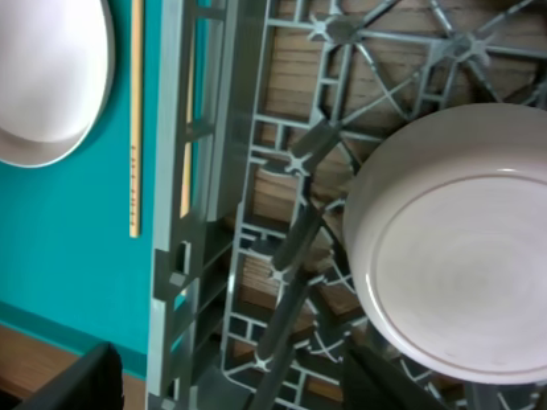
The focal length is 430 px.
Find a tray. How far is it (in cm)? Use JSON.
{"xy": [42, 263], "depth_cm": 39.4}
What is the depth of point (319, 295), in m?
0.284
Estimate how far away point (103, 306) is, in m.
0.379
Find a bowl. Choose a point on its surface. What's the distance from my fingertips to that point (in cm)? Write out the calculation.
Where the fingertips would meet: pixel (230, 367), depth ≈ 9.5 cm
Bowl: pixel (497, 236), depth ≈ 14.9 cm
Ahead = object depth - fingertip depth = 14.9 - 9.5 = 5.4 cm
Right of the fingertips ≈ 9.3 cm
Down from the fingertips ≈ -2.6 cm
Straight-line distance = sqrt(ahead^2 + right^2 + down^2) = sqrt(5.4^2 + 9.3^2 + (-2.6)^2) = 11.1 cm
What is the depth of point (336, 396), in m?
0.306
